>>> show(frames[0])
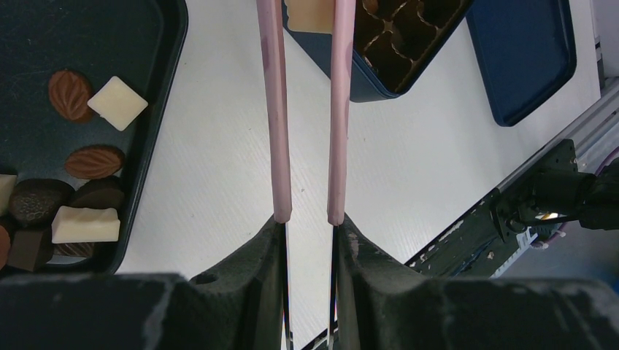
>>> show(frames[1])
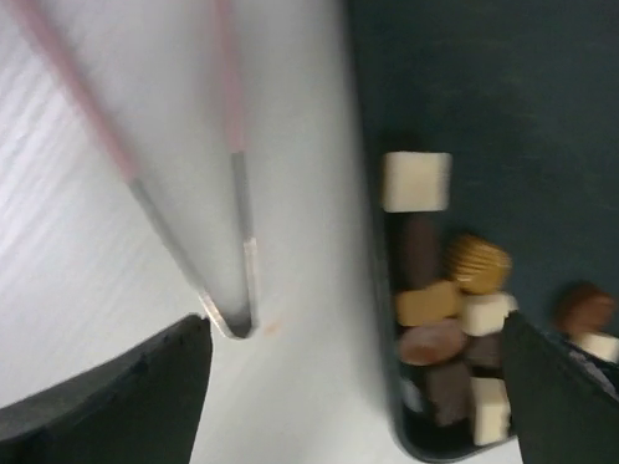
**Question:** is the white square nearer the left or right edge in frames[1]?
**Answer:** right

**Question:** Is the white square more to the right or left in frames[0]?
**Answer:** left

